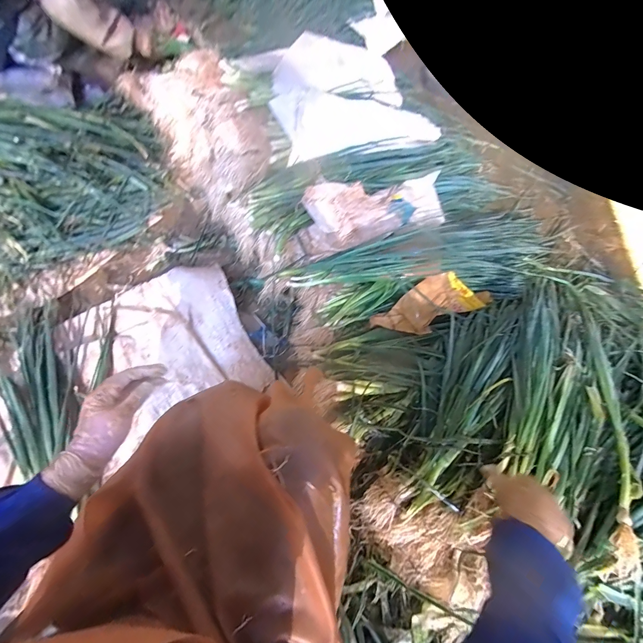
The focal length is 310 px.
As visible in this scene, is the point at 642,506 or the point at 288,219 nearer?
the point at 642,506

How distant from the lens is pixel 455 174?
104.1 centimetres

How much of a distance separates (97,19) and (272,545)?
1.79m

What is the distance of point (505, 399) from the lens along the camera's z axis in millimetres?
649

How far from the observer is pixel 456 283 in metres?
0.87

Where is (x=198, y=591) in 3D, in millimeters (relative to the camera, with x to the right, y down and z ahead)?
(-148, 323, 368)

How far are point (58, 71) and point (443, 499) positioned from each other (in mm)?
1969

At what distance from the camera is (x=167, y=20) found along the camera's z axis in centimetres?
188.7

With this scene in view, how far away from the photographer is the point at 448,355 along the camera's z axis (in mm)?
729

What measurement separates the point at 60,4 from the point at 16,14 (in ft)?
0.73

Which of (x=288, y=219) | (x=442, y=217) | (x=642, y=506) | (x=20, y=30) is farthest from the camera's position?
(x=20, y=30)

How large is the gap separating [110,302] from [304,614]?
0.92m

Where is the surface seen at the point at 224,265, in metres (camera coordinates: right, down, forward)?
(-0.319, -0.186, 1.015)

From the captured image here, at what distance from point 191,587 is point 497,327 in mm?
778

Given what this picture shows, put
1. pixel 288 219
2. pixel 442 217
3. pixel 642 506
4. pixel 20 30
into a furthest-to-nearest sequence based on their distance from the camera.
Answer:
pixel 20 30 → pixel 442 217 → pixel 288 219 → pixel 642 506

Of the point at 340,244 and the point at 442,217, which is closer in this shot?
the point at 340,244

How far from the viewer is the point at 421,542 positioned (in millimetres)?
560

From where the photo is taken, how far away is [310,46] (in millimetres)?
1054

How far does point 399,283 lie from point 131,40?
1574 mm

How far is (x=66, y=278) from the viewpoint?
3.145 feet

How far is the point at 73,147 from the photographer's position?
3.418ft

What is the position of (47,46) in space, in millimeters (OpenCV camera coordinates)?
(-1103, -1105, 1237)

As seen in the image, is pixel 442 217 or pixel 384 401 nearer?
pixel 384 401
